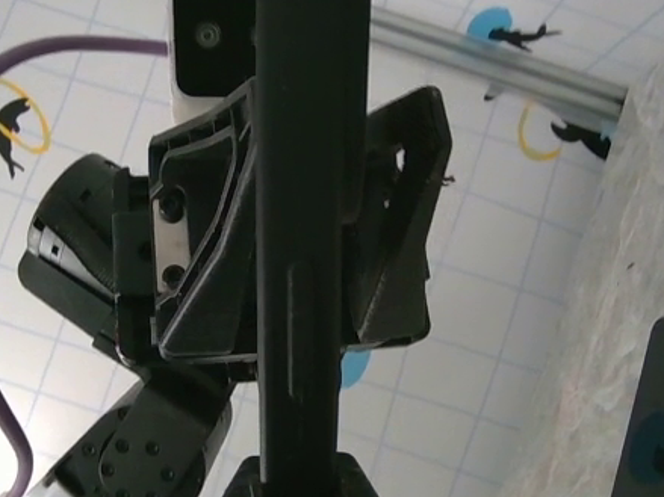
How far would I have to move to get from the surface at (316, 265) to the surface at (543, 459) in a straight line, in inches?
21.8 inches
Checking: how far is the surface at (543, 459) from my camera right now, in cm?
55.3 centimetres
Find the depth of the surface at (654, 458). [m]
0.394 metres
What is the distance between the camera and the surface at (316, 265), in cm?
7.3 centimetres
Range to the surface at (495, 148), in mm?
724 millimetres
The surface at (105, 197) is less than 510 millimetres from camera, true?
yes
